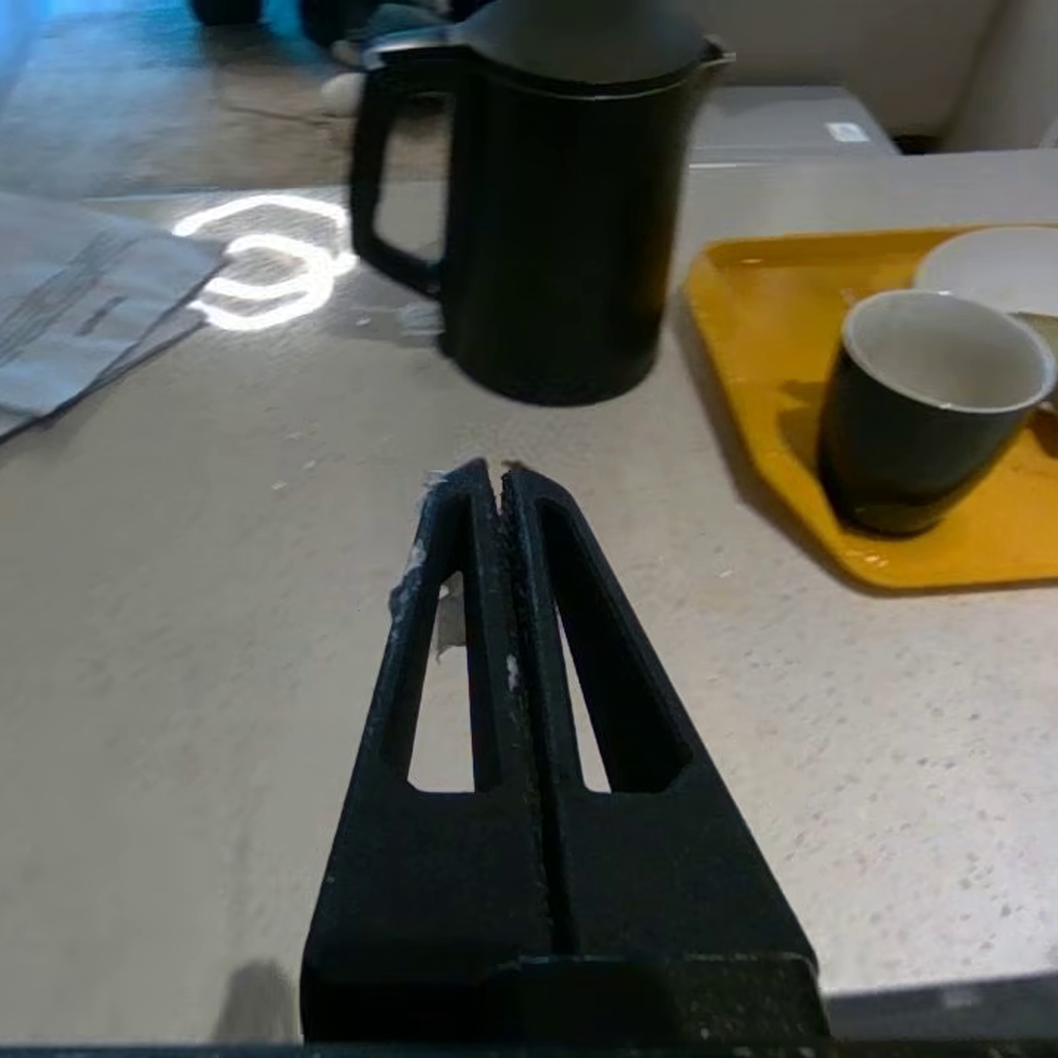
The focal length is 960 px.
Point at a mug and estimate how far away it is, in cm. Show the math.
Location: (945, 372)
Edges: (893, 533), (966, 300)
Size in the image = sqrt((966 - 893)**2 + (533 - 300)**2) = 244 px
True size ~ 12.0 cm
Depth = focal length * true size / size in the image = 960 * 12.0 / 244 = 47.2 cm
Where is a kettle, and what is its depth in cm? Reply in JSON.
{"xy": [573, 78], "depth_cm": 43.8}
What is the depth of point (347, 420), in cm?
56.3
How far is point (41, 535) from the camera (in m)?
0.501
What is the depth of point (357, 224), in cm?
53.7
